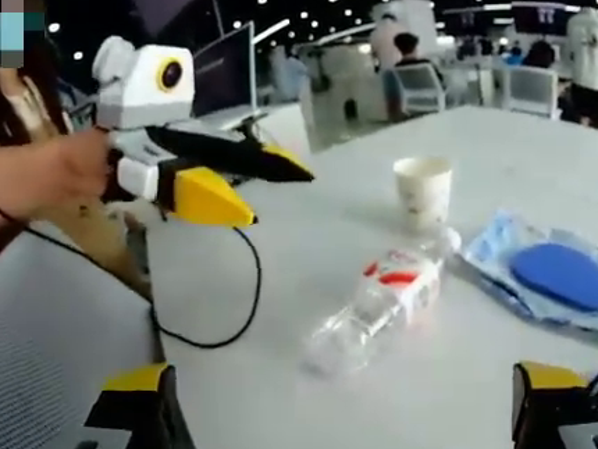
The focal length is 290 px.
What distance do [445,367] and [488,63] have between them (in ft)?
12.301

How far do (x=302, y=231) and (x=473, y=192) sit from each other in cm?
26.7

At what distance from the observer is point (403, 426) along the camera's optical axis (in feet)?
0.508

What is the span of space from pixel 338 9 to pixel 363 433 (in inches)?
226.40

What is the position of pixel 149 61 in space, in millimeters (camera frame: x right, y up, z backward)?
(-111, 117, -170)

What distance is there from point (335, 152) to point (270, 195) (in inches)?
9.77

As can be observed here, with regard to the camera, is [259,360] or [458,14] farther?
[458,14]

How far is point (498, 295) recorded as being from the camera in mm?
220

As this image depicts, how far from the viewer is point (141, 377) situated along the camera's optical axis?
0.090m

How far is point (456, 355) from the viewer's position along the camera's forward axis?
18.8 centimetres

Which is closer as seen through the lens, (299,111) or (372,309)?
(372,309)

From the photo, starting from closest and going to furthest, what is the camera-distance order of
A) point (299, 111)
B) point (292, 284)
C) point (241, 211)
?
1. point (241, 211)
2. point (292, 284)
3. point (299, 111)

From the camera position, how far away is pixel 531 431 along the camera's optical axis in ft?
0.142

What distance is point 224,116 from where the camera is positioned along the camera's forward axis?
713 millimetres

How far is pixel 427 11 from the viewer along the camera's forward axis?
3898 millimetres

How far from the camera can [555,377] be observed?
5.9 cm

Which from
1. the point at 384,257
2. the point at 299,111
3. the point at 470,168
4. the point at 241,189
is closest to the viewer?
the point at 384,257

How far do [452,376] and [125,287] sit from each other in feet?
1.245

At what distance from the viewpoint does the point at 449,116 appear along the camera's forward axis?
870mm

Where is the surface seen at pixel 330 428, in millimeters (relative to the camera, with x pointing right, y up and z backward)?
(17, -142, -169)

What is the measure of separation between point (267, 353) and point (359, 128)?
443.5 centimetres

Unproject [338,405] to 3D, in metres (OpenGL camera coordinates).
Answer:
(0.025, -0.131, -0.184)

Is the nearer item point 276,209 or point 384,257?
point 384,257
